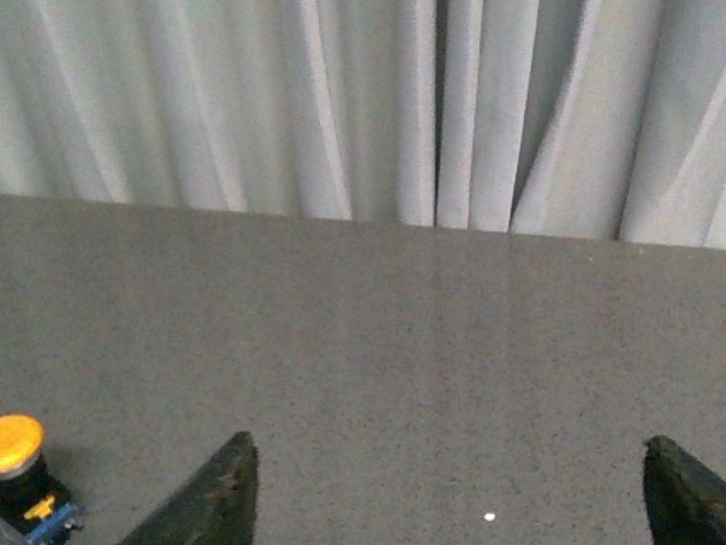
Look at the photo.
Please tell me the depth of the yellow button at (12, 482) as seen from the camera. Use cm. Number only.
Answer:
33.5
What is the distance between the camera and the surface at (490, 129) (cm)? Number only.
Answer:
60.5
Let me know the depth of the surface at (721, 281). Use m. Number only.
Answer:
0.564
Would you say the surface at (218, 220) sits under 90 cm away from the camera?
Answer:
yes
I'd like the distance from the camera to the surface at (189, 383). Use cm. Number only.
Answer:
48.4
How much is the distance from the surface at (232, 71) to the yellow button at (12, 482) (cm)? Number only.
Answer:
46.4
